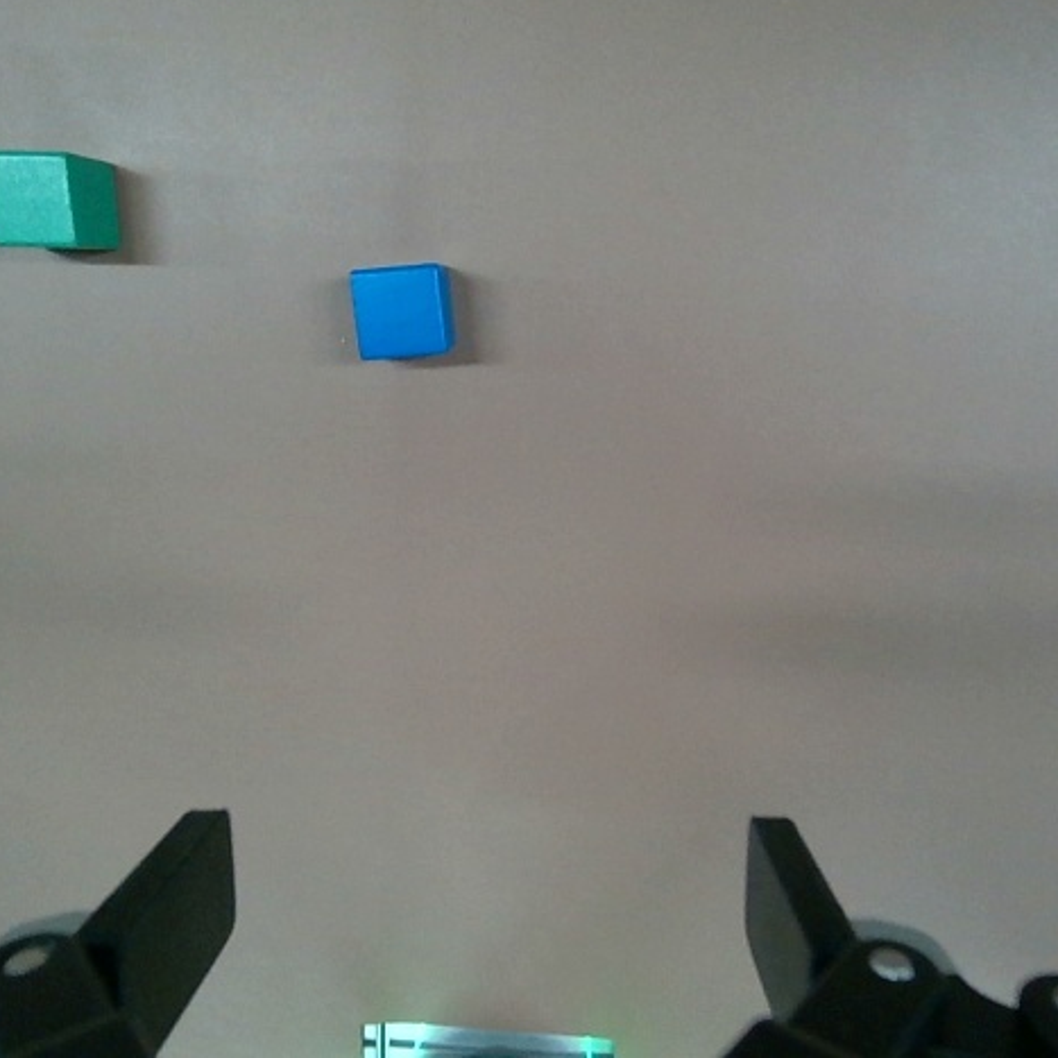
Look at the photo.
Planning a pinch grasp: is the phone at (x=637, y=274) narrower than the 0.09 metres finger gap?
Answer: The camera can't see the phone from here.
